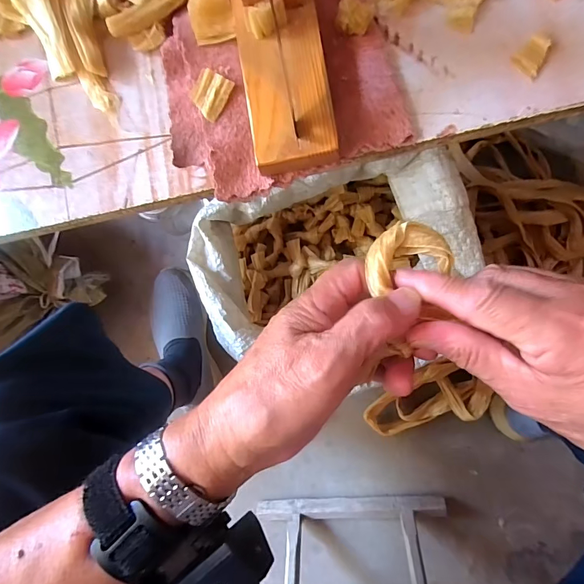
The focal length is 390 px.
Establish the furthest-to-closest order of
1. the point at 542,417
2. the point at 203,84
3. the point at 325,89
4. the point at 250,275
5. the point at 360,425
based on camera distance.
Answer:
1. the point at 360,425
2. the point at 250,275
3. the point at 203,84
4. the point at 325,89
5. the point at 542,417

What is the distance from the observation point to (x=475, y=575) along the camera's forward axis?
64.1cm

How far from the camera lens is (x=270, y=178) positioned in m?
0.231

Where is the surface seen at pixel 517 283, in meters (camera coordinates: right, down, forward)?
(0.111, -0.004, 0.191)

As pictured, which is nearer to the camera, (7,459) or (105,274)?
(7,459)

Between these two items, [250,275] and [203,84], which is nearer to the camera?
[203,84]

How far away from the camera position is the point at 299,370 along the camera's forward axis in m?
0.190

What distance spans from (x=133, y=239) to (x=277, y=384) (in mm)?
655

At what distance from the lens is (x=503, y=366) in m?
0.193

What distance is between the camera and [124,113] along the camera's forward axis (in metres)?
0.248

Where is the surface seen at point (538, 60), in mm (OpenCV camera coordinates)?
(137, -128, 216)

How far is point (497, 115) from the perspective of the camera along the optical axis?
0.221 meters

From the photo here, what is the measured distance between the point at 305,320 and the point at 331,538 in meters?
0.624

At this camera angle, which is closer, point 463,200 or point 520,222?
point 463,200

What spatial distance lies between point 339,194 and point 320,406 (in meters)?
0.372

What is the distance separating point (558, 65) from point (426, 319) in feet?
0.525

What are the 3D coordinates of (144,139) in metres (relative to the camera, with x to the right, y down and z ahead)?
(-0.094, -0.097, 0.246)

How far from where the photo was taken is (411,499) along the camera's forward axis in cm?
63.7

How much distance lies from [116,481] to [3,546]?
67mm

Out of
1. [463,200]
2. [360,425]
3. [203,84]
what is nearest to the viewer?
[203,84]

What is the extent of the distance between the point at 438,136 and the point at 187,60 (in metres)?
0.157

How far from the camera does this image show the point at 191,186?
24.0 cm

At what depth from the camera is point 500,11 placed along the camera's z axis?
0.223 m
